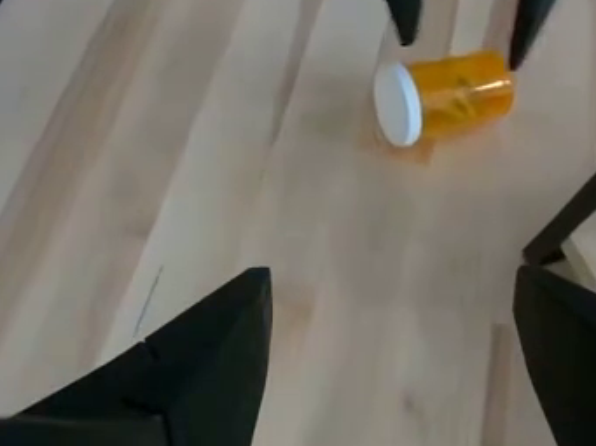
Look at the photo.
Find the depth of the orange bottle at pixel column 444, row 97. [millimeters] Return JSON. Answer: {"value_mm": 297}
I need the width of the orange bottle at pixel column 444, row 97. [millimeters] Return JSON. Answer: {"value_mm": 40}
Measure the orange bottle at pixel column 444, row 97 for me, longest side. [millimeters] Return JSON. Answer: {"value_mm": 75}
Range to the white cap at pixel column 394, row 90? [millimeters] Return JSON. Answer: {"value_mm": 297}
